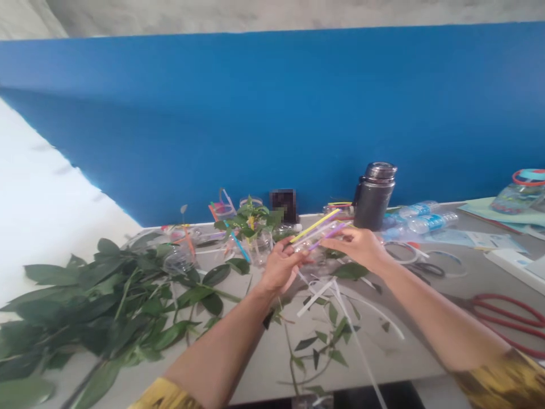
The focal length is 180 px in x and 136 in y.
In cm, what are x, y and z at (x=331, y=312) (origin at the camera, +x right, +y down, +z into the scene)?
(11.3, 27.0, 32.9)

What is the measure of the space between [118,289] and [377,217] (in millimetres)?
649

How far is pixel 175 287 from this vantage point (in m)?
0.433

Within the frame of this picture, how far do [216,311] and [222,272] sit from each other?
0.106m

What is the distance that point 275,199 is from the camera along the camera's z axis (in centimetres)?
56.1

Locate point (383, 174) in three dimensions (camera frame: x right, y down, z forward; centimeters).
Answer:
(27.0, -9.7, 40.6)

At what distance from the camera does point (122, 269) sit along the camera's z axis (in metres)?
0.462

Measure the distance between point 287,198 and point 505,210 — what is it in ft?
2.452

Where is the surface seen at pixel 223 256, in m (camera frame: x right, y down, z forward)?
(-0.130, 0.186, 0.509)

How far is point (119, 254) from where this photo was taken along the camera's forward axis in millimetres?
495

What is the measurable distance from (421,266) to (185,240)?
610 mm

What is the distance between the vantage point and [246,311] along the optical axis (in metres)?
0.304

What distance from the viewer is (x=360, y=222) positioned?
53.4 cm

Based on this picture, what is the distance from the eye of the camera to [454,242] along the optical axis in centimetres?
43.3

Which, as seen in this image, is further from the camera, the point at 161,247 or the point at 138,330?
the point at 161,247

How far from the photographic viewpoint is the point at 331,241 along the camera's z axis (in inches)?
12.59

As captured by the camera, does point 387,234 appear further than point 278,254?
Yes

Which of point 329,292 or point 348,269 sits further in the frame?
point 348,269

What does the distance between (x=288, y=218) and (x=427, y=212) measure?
0.446 metres

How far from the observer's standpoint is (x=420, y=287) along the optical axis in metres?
0.243

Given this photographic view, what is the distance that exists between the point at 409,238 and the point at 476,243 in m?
0.164
